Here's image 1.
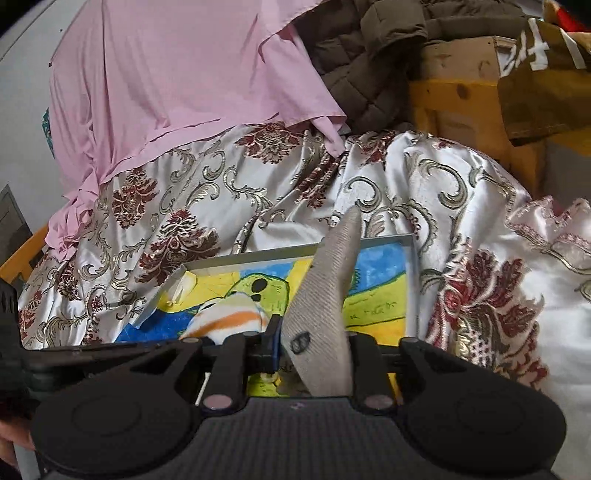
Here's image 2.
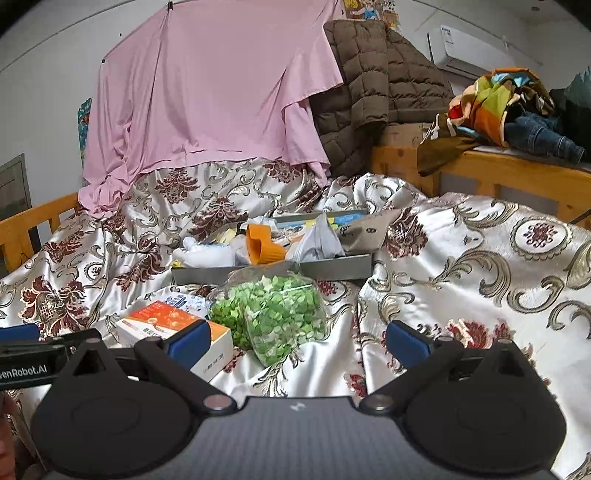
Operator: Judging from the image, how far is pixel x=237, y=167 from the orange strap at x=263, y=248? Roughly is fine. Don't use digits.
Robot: Five hundred fifty-eight millimetres
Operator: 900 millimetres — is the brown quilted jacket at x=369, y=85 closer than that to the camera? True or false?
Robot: True
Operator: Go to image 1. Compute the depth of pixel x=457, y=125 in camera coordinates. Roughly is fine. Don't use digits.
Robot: Three hundred thirty-five millimetres
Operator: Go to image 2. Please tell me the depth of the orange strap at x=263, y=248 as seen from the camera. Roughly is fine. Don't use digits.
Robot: Four hundred four millimetres
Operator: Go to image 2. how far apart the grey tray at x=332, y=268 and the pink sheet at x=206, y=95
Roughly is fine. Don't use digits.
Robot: One thousand seventy-four millimetres
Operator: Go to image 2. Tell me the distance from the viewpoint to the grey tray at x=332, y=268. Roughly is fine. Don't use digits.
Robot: Three hundred eighty-four millimetres
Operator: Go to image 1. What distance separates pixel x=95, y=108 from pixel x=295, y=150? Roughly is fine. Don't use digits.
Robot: Eight hundred fifty-six millimetres
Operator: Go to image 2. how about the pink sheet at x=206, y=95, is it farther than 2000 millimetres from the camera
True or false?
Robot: False
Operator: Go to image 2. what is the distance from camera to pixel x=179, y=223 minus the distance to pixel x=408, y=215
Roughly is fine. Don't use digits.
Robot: Two hundred twenty-four millimetres
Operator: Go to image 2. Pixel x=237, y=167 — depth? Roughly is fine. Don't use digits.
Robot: Eight hundred sixty-one millimetres
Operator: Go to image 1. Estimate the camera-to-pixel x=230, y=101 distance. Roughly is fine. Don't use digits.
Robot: Seven hundred forty-one millimetres
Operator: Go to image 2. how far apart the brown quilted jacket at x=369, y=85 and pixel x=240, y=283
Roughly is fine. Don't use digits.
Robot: Seven hundred nineteen millimetres
